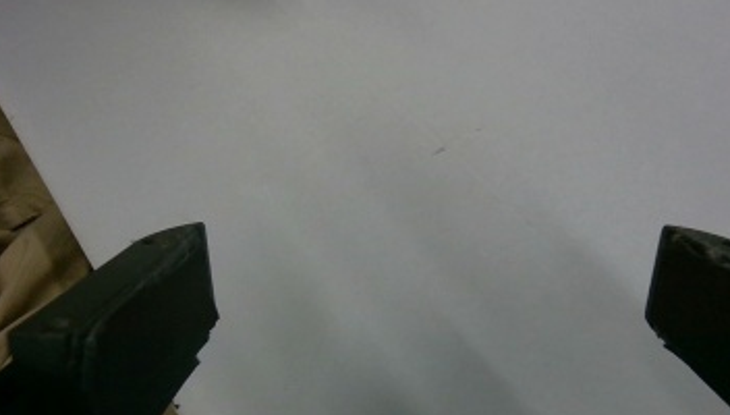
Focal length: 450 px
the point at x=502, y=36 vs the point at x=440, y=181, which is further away The point at x=502, y=36.
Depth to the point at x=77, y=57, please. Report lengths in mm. ~206 millimetres.
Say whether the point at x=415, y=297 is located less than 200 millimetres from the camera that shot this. Yes.
